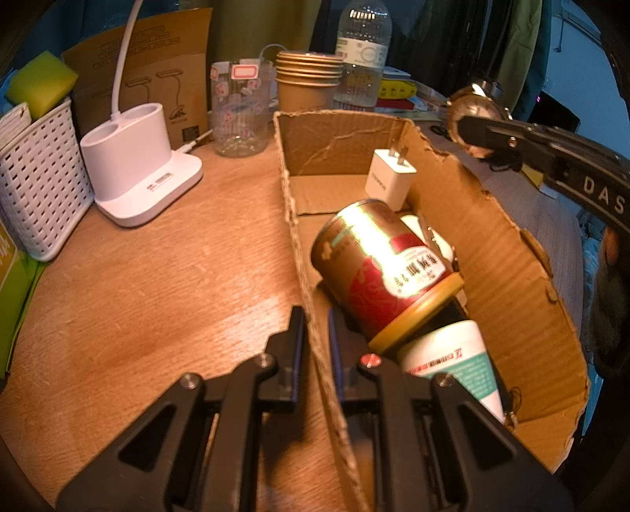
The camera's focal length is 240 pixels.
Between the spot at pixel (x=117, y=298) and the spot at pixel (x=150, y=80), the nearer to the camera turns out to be the spot at pixel (x=117, y=298).
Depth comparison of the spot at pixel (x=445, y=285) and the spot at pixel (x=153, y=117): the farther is the spot at pixel (x=153, y=117).
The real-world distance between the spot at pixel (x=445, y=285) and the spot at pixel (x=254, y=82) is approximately twenty-two centimetres.
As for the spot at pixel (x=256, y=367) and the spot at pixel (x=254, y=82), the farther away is the spot at pixel (x=254, y=82).
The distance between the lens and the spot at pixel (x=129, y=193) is sixteen centimetres.
